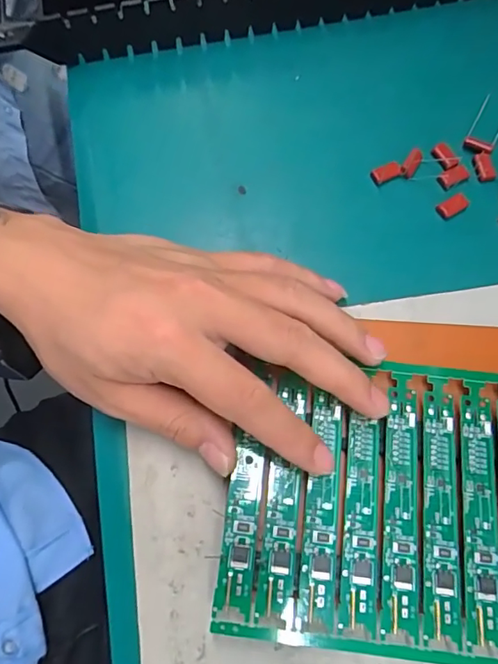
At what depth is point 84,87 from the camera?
0.317m

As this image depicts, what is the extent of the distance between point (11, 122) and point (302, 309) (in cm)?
47.6

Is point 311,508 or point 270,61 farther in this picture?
point 270,61

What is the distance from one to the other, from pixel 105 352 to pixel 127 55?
0.708 ft

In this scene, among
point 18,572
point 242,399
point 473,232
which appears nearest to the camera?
point 242,399

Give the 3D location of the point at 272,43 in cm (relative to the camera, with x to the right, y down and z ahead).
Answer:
(1.5, -18.6, 32.6)

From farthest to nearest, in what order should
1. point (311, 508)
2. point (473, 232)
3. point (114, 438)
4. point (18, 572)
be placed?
point (18, 572) → point (473, 232) → point (114, 438) → point (311, 508)

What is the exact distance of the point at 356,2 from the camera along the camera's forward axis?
0.320 m

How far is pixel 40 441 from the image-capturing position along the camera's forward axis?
0.428 meters

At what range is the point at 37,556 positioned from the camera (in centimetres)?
37.3

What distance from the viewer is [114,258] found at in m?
0.228

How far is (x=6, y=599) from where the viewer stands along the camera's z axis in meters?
0.345

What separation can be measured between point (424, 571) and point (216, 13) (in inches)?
12.72

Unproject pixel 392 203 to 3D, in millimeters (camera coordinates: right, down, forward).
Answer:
(81, -72, 285)

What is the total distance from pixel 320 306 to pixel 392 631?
13.5 cm

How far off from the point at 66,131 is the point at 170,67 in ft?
0.856

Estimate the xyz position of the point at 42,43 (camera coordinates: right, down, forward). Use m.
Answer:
(-0.123, -0.172, 0.301)

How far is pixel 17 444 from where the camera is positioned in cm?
42.7

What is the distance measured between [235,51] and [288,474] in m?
0.264

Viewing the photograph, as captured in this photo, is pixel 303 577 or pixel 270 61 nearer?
pixel 303 577

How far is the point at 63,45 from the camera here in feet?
1.001

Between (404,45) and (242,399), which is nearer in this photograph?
(242,399)

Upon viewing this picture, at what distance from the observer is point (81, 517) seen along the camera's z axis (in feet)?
1.323
